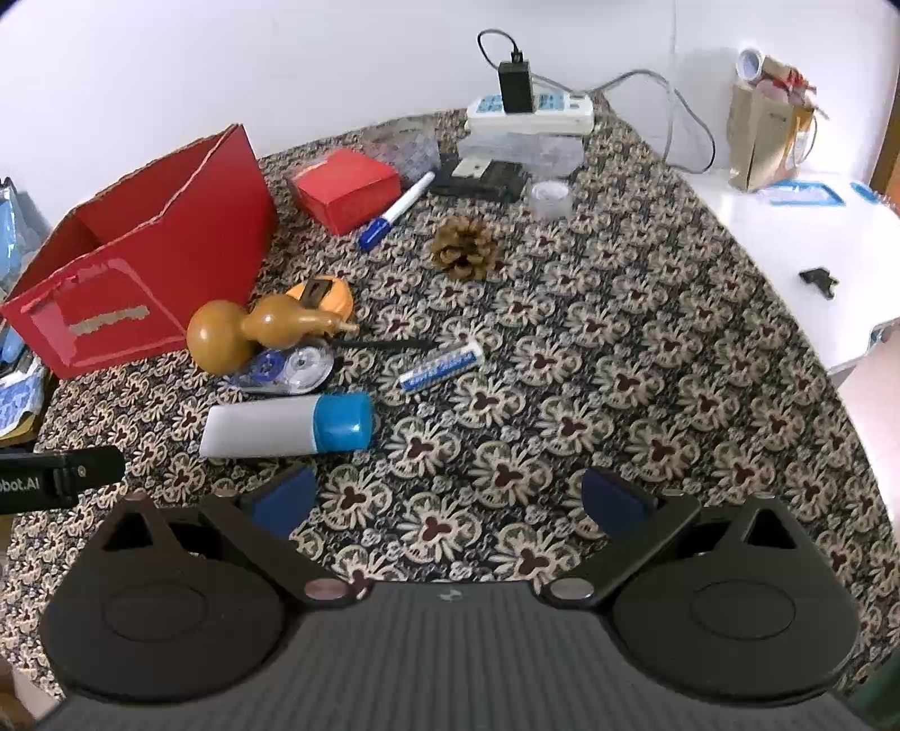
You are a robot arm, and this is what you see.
pixel of the blue marker = (396, 211)
small red box position in the image = (349, 188)
viewer distance to the blue cap at (344, 423) = 9 in.
